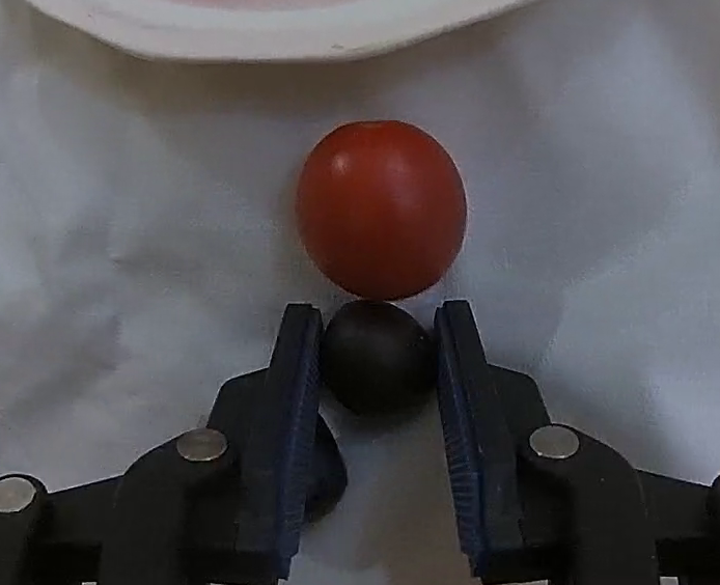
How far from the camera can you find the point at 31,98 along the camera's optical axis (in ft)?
0.442

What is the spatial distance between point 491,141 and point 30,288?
0.106 m

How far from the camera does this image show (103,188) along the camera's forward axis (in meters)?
0.132

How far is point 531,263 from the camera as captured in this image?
11.5 centimetres

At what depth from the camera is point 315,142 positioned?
122mm

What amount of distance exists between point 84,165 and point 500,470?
10.8 centimetres

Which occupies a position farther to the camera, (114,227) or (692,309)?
(114,227)

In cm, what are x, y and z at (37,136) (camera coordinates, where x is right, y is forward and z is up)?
(-7.7, 13.5, 3.4)

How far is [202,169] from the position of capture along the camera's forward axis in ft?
0.417

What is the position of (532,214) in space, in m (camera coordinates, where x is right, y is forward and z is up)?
(0.032, 0.115, 0.014)

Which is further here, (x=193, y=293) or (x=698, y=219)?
(x=193, y=293)

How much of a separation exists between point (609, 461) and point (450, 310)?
41 mm

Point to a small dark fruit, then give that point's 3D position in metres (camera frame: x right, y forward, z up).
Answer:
(379, 358), at (0.003, 0.110, -0.011)

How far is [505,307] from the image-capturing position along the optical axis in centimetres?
11.6

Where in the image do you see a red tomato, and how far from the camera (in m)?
(381, 207), 0.103 m

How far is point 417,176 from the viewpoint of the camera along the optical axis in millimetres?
104

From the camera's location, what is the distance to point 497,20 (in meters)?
0.115

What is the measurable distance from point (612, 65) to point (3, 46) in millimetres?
144
